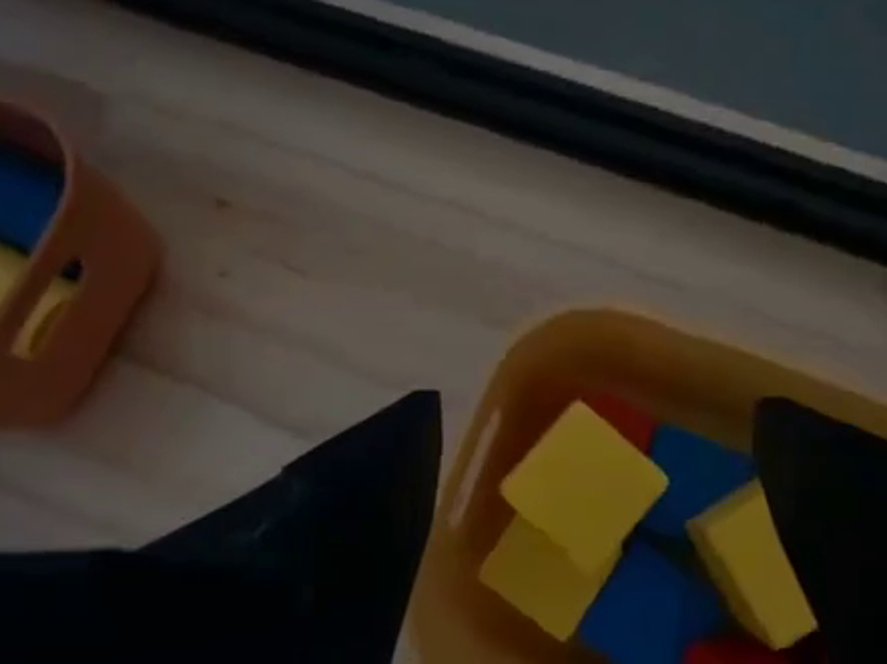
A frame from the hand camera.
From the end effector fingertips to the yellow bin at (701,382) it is 8.3 cm.
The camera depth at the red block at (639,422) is 19.1 cm.
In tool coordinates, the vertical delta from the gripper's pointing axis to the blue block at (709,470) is 5.3 cm down.
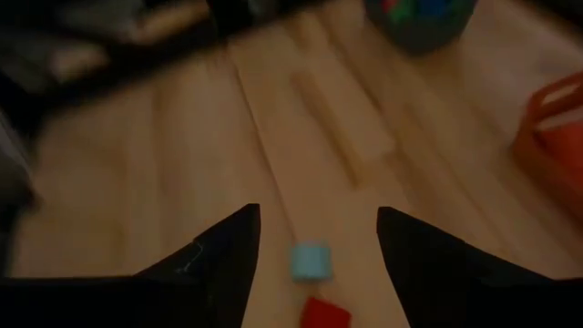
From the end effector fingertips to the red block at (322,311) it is 15.9 cm.
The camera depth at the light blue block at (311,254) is 26.1 cm.
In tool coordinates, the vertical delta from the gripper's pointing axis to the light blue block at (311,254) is 10.9 cm down.
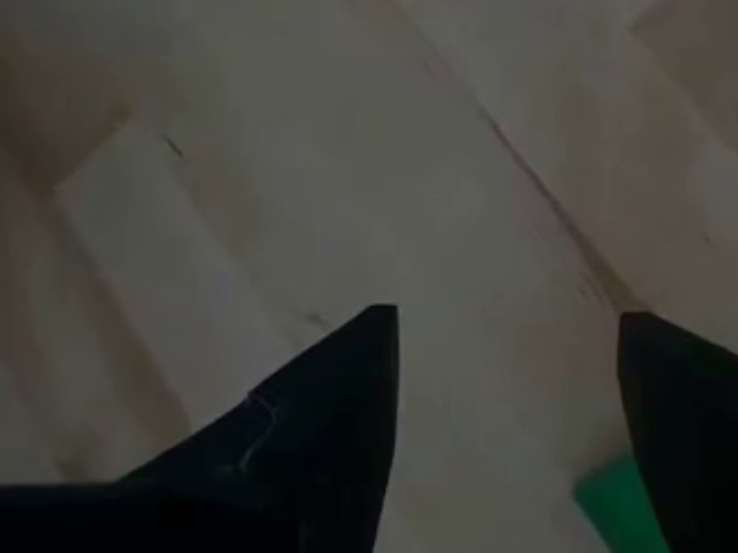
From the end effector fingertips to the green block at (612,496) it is 9.9 cm.
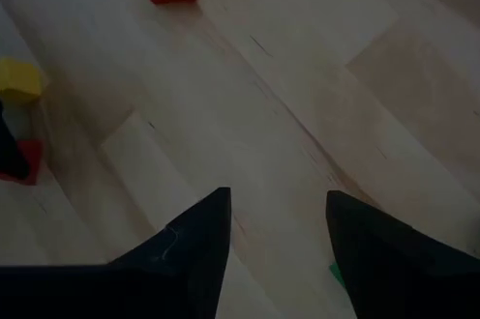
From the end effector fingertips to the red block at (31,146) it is 25.6 cm.
